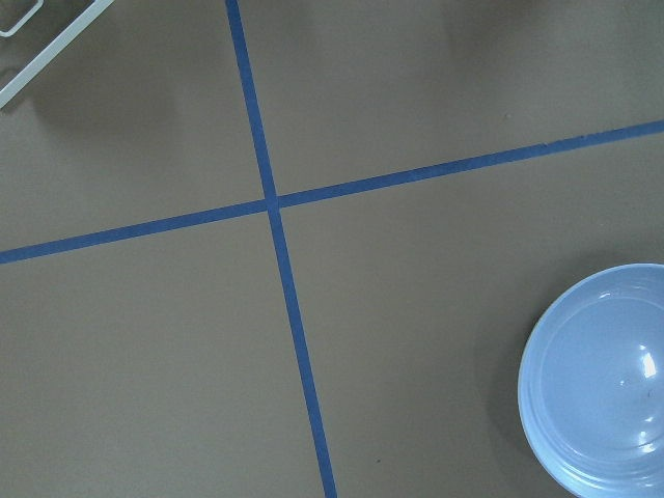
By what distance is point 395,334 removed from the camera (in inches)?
15.86

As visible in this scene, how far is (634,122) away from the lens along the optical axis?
15.86 inches

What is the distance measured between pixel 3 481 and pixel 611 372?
1.690ft

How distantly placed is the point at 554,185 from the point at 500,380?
0.170 metres

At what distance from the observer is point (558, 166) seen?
0.402 m

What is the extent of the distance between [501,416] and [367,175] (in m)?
0.232

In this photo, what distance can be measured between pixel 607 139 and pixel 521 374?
8.21 inches

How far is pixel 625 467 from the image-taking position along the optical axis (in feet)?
1.283

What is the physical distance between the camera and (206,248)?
0.398m

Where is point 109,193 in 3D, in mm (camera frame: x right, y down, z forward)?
(-183, -47, 396)

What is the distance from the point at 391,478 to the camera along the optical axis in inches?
15.96

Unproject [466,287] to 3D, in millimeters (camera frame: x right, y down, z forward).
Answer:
(112, 31, 403)

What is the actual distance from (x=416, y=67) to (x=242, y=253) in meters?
0.211

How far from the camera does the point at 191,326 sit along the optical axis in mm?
399

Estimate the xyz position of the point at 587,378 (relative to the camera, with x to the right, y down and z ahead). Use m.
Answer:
(0.211, 0.105, 0.397)

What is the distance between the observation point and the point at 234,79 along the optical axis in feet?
1.298

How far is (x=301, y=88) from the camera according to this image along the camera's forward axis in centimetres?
39.7

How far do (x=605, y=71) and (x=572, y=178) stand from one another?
9.5 cm
